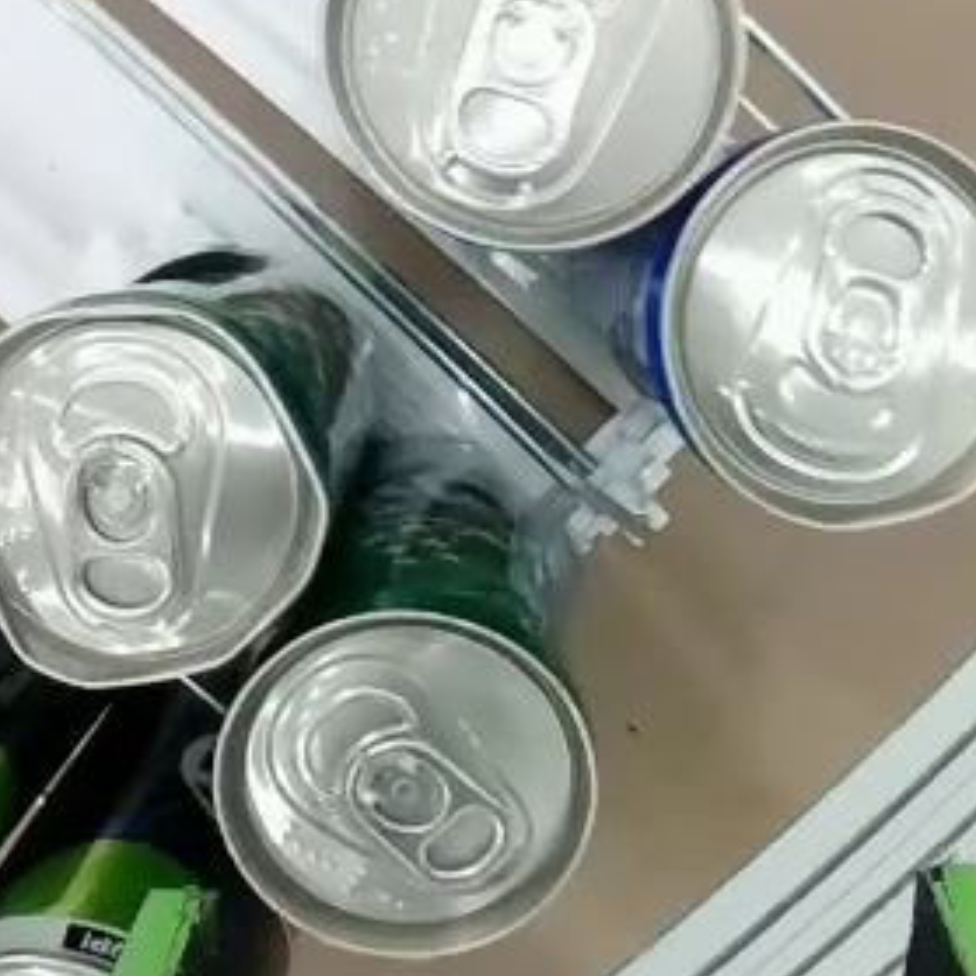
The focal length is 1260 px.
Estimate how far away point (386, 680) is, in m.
0.164
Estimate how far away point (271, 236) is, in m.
0.282
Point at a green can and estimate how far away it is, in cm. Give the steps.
Location: (411, 788)
Edge pixels: (294, 638), (592, 799)
Size in pixels = √((592 - 294)² + (799 - 638)²) = 339 px
Real size ≈ 4.6 cm
Depth = focal length × real size / size in pixels = 1260 × 4.6 / 339 = 17.1 cm
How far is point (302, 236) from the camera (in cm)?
28.2
